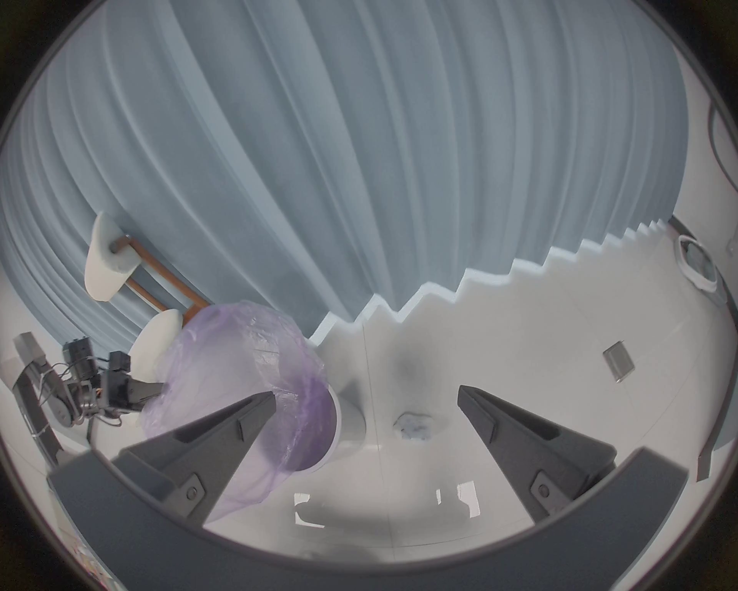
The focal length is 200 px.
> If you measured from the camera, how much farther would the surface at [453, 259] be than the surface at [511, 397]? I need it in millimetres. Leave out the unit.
157
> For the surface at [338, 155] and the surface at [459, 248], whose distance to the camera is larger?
surface at [459, 248]
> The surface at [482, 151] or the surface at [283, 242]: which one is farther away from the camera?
surface at [283, 242]
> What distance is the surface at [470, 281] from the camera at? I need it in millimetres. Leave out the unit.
687
